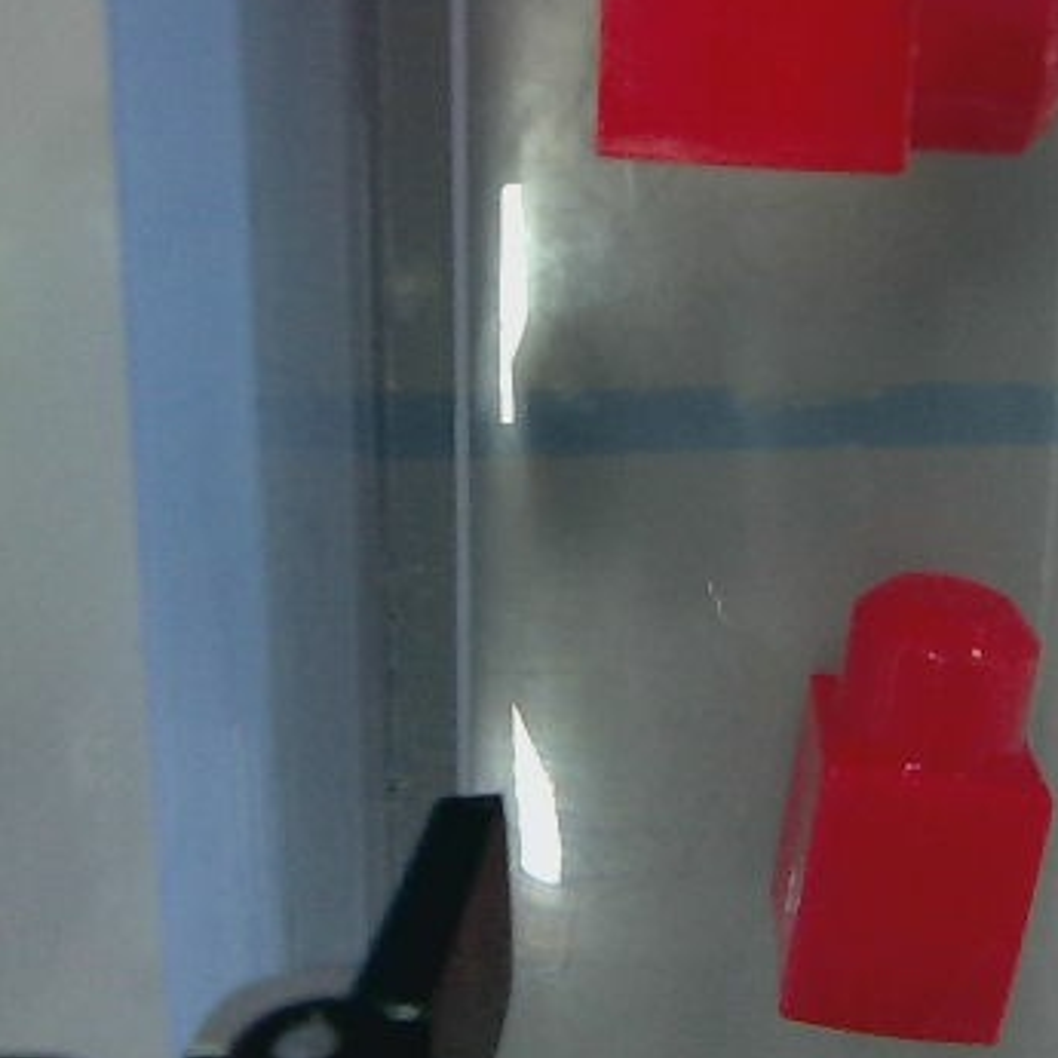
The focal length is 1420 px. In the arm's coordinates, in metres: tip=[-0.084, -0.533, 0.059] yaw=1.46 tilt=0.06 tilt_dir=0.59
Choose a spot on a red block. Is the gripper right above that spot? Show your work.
Red block: pixel (912, 854)
Spot straight below the gripper: (801, 638)
Gap right in the image: about 0.013 m
Gap up in the image: about -0.020 m
Image right, in the arm's axes = (cos(yaw), sin(yaw)) = (cos(1.46), sin(1.46)) = (0.111, 0.994)
Image up, in the arm's axes = (-sin(yaw), cos(yaw)) = (-0.994, 0.111)
Move = gap right * image right + gap up * image up = 0.013 * (0.111, 0.994) + (-0.020) * (-0.994, 0.111) = (0.021, 0.011) m
Target = tip + move = (-0.084, -0.533) + (0.021, 0.011) = (-0.063, -0.522) m
Distance to move = sqrt(0.021^2 + 0.011^2) = 0.024 m
Lined up (within 0.02 m)? 0.024 >= 0.02, so no
